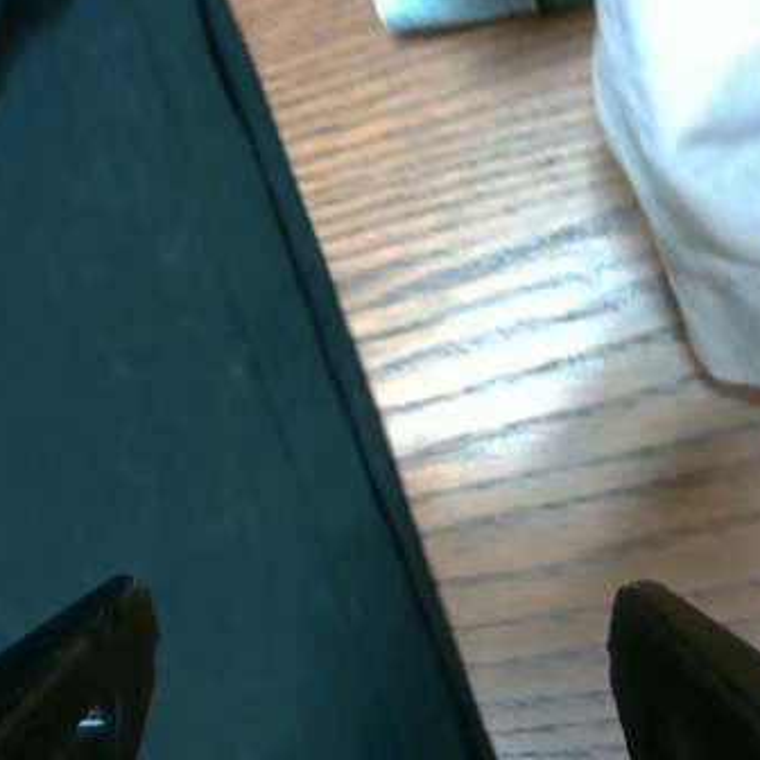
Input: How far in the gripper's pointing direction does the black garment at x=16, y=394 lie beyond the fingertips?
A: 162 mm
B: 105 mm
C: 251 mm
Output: B: 105 mm
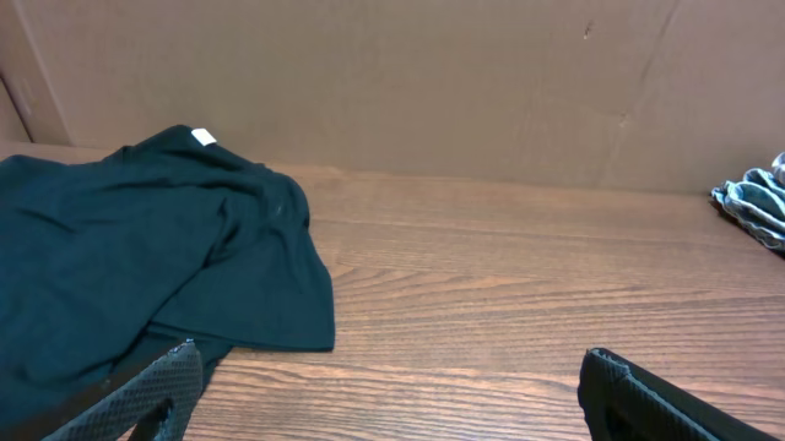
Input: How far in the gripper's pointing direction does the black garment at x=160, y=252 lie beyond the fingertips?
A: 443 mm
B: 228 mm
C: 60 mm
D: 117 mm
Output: B: 228 mm
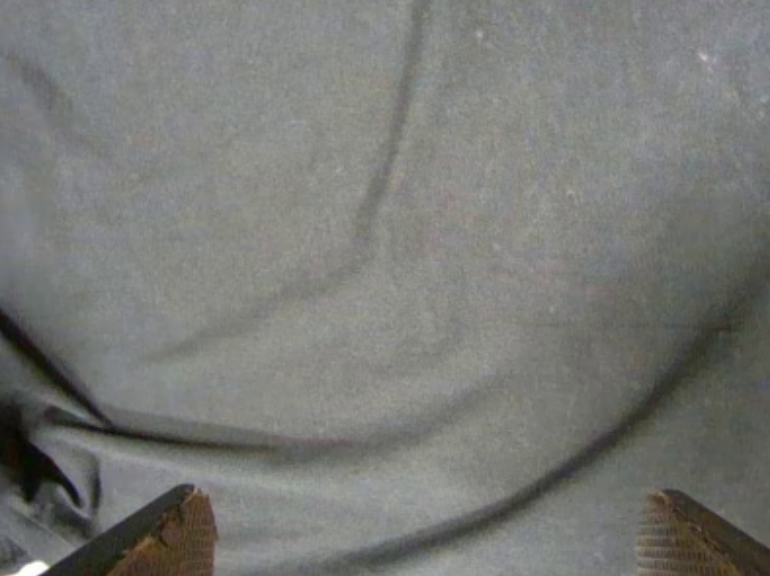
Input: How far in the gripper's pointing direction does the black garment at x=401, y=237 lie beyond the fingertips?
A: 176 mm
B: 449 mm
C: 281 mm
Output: A: 176 mm
